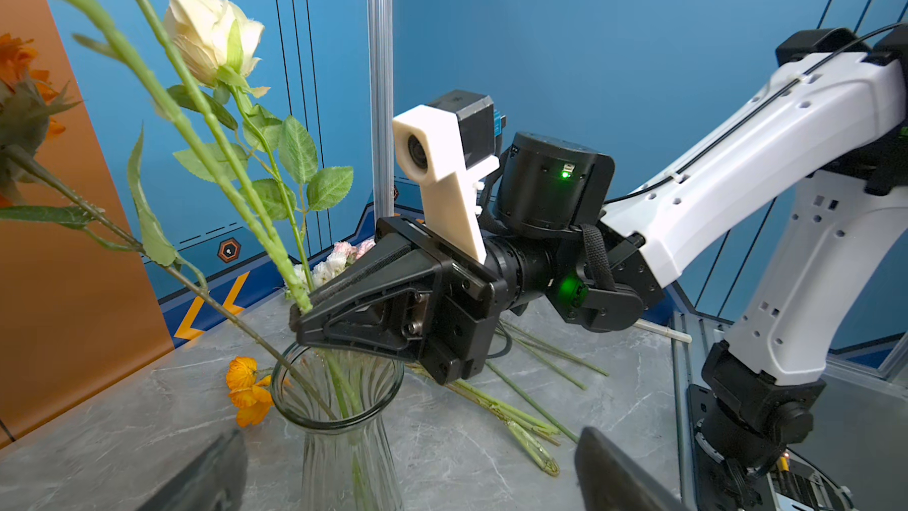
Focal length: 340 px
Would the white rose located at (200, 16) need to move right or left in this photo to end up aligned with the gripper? right
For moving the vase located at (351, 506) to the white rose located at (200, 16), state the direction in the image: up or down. up
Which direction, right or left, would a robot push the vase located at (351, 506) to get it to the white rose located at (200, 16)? left
